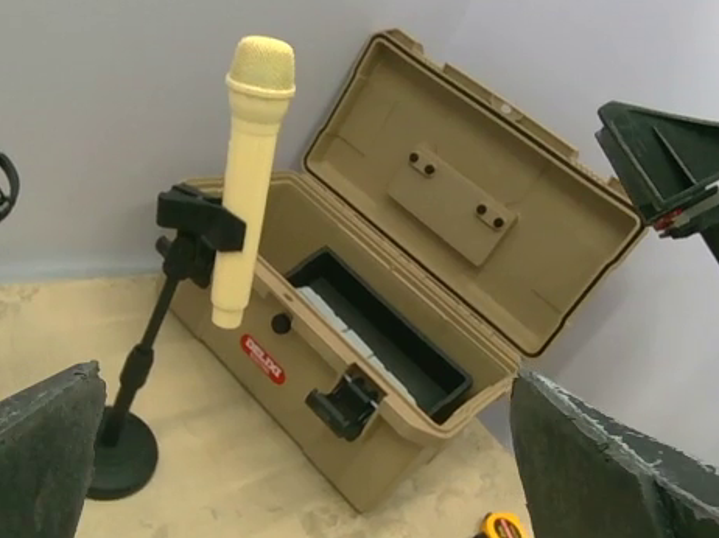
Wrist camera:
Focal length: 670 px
Prompt: Which side of the frame should the arm head for if it wants to touch the stand at (193, 216): right or left?
Response: left

Prompt: Where would you grab the stand at (193, 216), its left or right side, to pull it in toward the middle of the image?
Response: right

